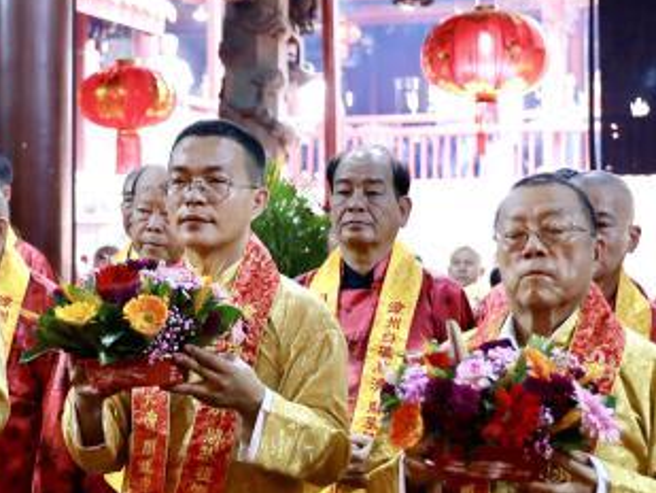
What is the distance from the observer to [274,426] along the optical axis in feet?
9.67

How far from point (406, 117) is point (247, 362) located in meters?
11.0

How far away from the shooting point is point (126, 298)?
2801mm

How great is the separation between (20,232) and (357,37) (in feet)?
33.5

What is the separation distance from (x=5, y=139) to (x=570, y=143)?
7.83 m

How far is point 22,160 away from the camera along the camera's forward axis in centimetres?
650

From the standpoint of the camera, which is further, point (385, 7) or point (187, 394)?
point (385, 7)

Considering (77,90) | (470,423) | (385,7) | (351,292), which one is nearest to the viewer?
(470,423)

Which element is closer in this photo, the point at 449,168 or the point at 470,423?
the point at 470,423

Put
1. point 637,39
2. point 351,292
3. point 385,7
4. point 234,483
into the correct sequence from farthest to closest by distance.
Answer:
point 385,7 → point 637,39 → point 351,292 → point 234,483

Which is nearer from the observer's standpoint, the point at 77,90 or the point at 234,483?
the point at 234,483

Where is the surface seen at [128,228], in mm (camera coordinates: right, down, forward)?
(-839, -76, 5896)

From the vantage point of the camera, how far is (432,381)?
2.58m

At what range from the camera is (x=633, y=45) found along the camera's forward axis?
9334 mm

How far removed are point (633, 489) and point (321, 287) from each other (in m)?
2.16

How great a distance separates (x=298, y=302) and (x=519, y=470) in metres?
0.88

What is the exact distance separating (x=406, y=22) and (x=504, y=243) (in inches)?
563

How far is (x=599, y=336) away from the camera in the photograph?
2958mm

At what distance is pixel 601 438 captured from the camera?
258 centimetres

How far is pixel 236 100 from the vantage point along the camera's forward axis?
9.74 meters

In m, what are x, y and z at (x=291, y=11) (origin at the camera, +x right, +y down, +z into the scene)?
(-0.27, -1.71, 10.32)

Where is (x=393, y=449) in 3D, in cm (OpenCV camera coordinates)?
(13, 42, 291)

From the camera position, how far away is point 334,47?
1020 cm
